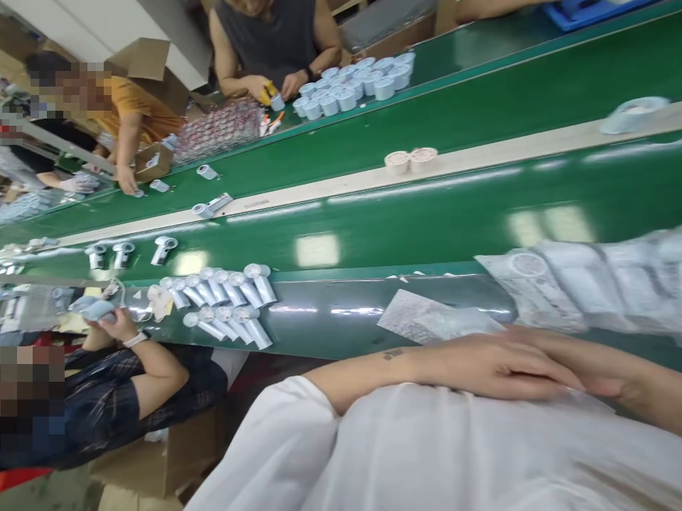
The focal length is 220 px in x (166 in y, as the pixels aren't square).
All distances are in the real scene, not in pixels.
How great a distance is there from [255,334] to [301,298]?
0.182 metres

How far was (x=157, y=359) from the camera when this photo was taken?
0.575 m

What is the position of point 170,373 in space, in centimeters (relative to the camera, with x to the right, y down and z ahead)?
(-51.9, 48.3, 57.9)

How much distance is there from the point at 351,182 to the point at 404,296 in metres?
0.456

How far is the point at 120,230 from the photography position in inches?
34.55

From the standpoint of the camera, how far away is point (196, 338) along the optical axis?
0.736m

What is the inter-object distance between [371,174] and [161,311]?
94.6 centimetres

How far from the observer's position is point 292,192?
2.452 feet

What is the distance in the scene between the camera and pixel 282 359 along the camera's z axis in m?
1.372

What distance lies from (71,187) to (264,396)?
1.829 m

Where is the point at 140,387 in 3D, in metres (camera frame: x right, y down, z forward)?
(-0.552, 0.488, 0.503)

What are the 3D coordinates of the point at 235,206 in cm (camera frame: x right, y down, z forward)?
(-39.3, -24.7, 77.0)

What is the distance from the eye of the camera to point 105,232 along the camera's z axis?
35.19 inches

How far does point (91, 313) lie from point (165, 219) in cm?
52.0

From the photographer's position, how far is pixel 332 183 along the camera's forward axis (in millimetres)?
730

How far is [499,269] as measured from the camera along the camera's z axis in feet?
1.719

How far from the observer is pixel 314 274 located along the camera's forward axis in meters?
0.645
